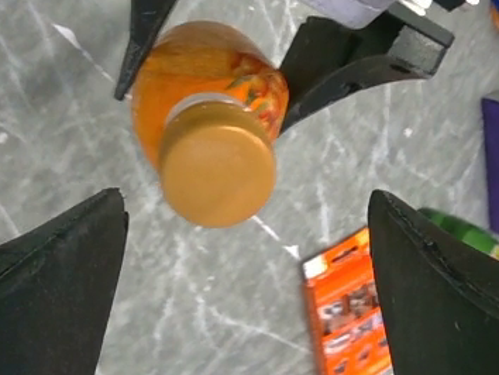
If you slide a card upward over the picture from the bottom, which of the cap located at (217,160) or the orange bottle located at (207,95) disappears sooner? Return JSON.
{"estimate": "the cap"}
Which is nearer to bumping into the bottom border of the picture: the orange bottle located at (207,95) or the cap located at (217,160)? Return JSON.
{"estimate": "the cap"}
